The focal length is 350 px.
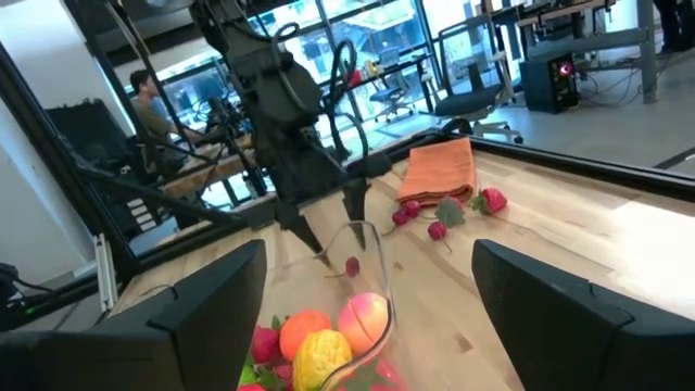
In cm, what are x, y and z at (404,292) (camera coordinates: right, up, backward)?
(6.3, -10.6, -38.0)

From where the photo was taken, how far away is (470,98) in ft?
8.52

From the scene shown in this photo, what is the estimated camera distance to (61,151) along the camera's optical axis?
64.3cm

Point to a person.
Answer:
[147, 91]

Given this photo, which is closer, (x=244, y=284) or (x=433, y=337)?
(x=244, y=284)

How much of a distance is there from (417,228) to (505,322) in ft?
1.34

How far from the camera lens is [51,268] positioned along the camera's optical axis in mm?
3385

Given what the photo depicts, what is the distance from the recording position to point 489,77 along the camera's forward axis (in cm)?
310.0

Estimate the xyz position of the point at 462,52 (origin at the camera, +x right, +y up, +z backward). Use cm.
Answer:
(112.4, 137.0, -340.1)

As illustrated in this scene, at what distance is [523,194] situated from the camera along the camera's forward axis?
18.77 inches

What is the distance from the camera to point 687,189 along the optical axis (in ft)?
1.16

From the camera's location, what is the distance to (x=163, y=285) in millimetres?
628

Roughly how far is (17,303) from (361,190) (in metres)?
0.76

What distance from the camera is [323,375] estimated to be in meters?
0.26

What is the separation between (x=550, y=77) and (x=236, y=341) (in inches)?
149.24

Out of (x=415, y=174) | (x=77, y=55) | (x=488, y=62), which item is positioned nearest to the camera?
(x=415, y=174)

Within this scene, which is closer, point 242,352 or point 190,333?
point 190,333

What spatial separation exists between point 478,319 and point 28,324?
2.780 feet
